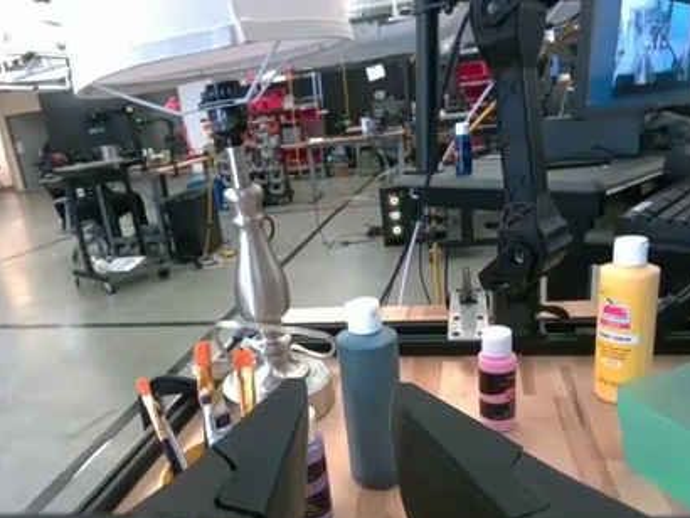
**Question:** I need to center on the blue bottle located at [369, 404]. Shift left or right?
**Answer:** right

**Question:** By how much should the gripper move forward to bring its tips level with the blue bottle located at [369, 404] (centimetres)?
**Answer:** ~29.0 centimetres

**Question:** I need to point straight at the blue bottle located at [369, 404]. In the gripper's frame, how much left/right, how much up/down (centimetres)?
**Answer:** right 4.5 centimetres, down 16.8 centimetres

